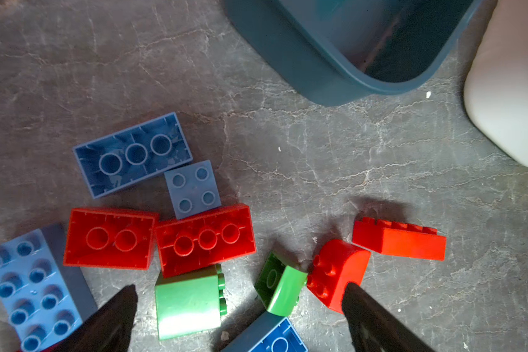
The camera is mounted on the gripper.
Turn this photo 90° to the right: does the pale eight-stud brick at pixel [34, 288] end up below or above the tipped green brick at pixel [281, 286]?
above

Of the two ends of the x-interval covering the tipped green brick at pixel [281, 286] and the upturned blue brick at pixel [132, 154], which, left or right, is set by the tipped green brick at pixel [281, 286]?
right

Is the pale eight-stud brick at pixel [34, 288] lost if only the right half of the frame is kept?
yes

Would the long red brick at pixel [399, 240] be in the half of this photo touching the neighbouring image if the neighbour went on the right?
yes

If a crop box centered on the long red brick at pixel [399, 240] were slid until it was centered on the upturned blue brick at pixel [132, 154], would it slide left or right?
left

